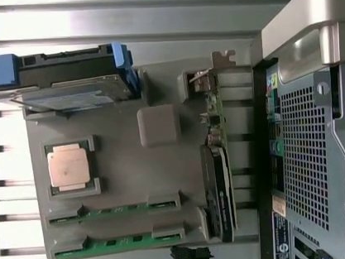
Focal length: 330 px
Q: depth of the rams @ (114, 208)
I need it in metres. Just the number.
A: 0.360
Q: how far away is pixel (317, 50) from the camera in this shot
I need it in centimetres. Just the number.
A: 24.9
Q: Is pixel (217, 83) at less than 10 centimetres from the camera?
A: no
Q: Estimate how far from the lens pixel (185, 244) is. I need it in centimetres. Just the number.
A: 37.3
